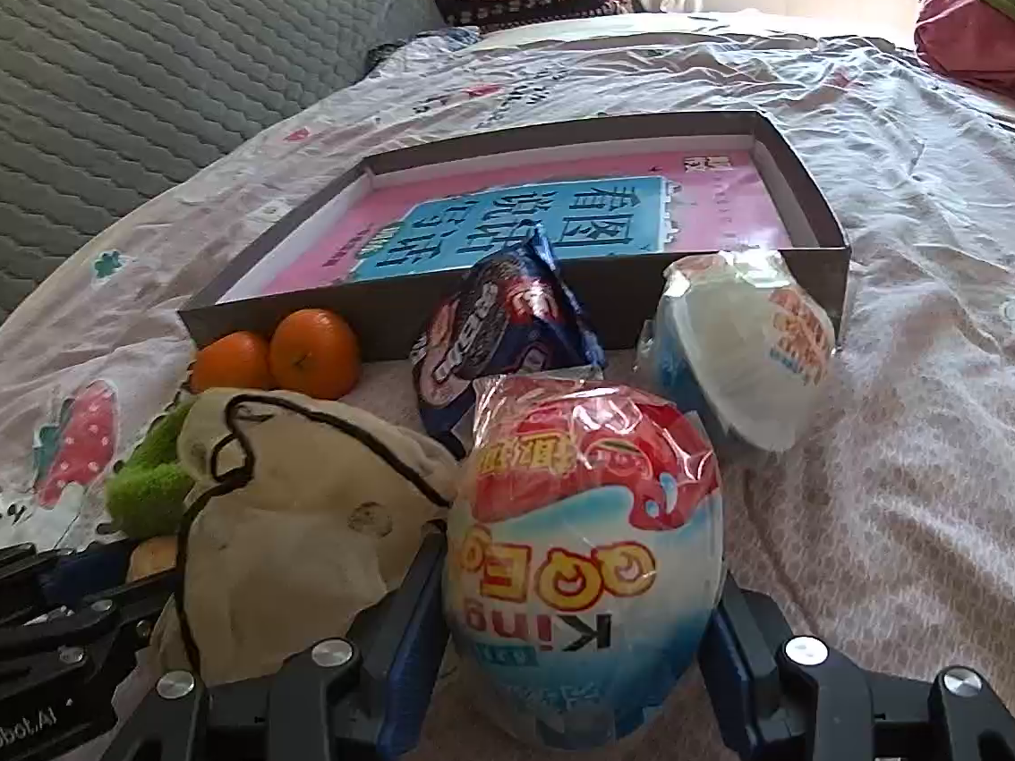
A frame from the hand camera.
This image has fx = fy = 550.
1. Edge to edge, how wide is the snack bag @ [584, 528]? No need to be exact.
2 inches
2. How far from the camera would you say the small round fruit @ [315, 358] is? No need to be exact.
7 inches
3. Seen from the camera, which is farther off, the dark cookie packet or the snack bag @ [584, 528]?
The dark cookie packet
